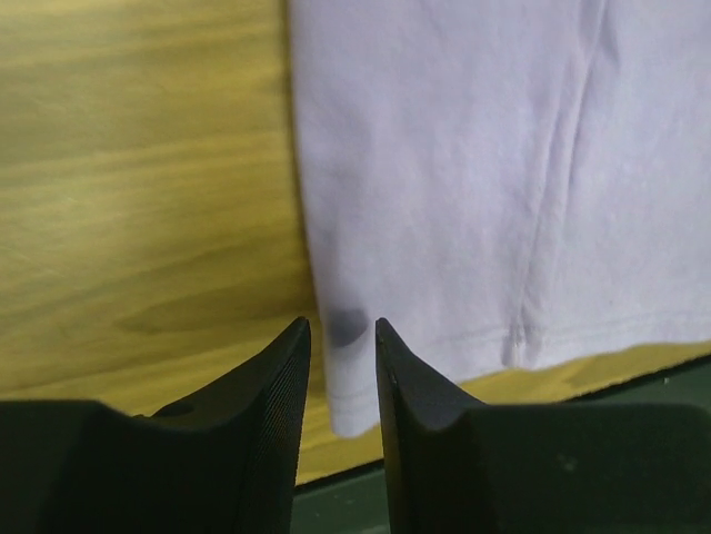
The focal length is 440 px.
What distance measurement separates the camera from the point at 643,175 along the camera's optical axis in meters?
0.18

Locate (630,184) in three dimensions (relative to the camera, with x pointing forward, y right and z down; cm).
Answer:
(18.1, 11.5, -3.7)

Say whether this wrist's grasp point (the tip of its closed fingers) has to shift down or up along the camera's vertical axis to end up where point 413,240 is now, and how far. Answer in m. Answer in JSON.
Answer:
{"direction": "up", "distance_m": 0.030}

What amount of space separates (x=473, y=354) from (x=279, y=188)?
4.62 inches

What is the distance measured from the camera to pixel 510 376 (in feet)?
0.72

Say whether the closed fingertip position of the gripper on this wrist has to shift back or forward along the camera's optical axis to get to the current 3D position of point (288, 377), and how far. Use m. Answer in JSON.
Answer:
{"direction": "back", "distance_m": 0.050}

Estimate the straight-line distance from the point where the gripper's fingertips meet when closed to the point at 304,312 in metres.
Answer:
0.02

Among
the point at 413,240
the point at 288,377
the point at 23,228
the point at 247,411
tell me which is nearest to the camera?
the point at 247,411

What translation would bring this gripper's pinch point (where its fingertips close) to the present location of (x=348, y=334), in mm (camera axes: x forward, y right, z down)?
(22, 2, 6)

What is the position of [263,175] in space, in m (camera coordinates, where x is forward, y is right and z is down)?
(0.136, -0.030, -0.030)

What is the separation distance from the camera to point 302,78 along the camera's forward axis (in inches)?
4.92

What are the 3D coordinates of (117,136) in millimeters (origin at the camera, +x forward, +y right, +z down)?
(119, -67, -38)

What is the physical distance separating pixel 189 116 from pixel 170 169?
17 millimetres

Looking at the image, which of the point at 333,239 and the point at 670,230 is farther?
the point at 670,230

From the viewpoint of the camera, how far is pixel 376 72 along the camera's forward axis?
5.14 inches

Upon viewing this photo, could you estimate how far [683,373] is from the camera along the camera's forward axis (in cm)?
26.7

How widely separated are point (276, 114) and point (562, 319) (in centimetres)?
16.1

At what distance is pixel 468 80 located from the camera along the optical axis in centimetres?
14.0

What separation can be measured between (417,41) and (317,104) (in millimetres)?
35

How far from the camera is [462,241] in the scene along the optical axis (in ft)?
0.55

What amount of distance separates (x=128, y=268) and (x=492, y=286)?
0.451 ft

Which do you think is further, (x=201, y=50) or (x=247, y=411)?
(x=201, y=50)

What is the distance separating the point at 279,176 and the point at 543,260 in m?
0.12

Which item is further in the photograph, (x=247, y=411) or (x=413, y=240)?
(x=413, y=240)

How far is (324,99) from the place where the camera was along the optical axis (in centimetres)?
13.0

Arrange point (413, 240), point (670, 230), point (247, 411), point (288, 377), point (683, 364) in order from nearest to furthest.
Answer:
point (247, 411)
point (288, 377)
point (413, 240)
point (670, 230)
point (683, 364)

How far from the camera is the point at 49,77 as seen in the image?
0.356 feet
